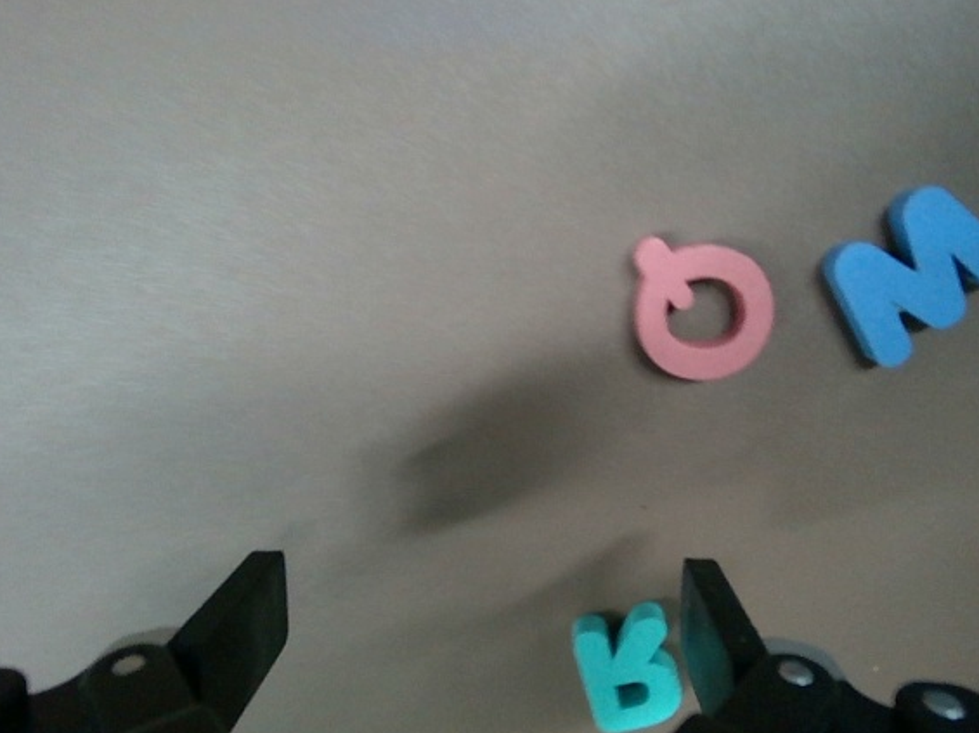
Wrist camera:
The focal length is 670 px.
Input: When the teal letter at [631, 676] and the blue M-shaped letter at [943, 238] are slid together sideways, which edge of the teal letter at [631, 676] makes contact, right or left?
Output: right
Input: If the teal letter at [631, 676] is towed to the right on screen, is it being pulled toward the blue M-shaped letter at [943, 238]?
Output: yes
